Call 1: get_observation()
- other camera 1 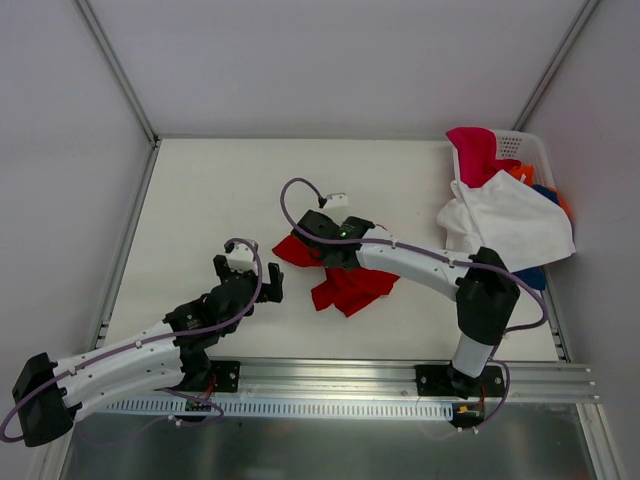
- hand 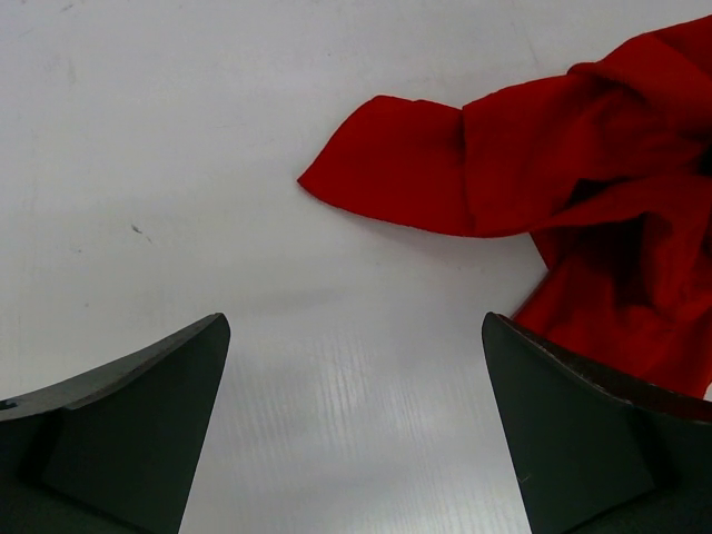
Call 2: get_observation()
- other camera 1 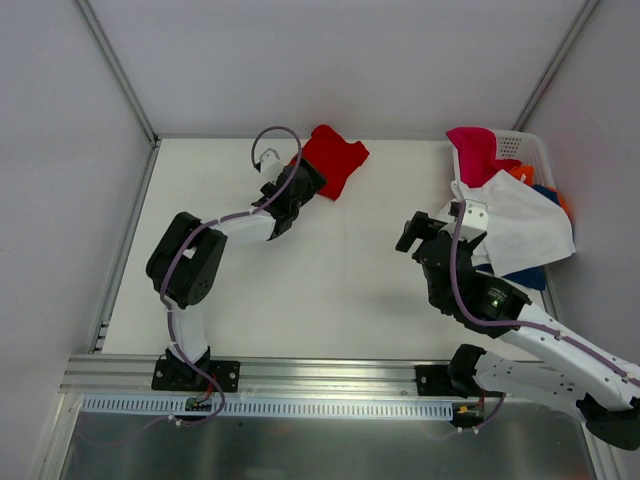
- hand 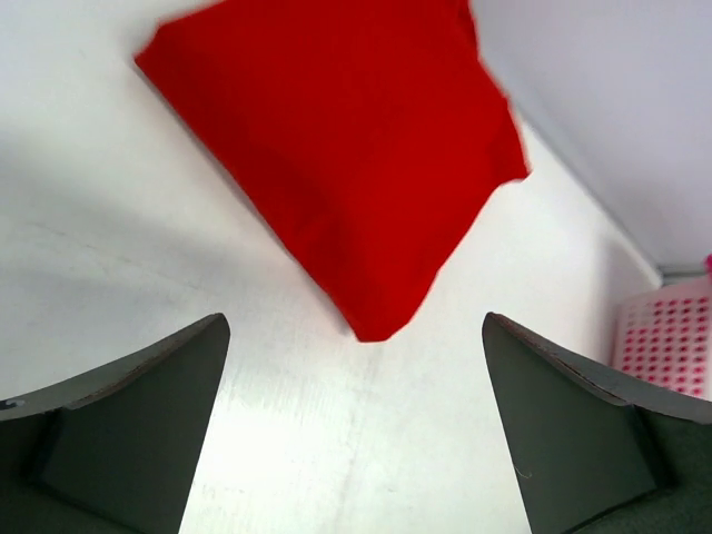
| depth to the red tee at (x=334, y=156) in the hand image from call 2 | 8.3 inches |
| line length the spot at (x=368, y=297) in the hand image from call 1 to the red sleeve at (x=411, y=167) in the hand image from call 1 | 3.6 inches |
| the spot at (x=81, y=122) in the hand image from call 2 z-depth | 7.1 inches |
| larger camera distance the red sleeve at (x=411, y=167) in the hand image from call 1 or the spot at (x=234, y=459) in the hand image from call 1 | the red sleeve at (x=411, y=167) in the hand image from call 1 |
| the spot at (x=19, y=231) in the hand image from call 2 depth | 6.5 inches |
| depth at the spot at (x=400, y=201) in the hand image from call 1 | 11.0 inches |
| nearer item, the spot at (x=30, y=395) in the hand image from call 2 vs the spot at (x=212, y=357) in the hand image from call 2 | the spot at (x=30, y=395) in the hand image from call 2 |
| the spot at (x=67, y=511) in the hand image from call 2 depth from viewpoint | 2.8 inches |
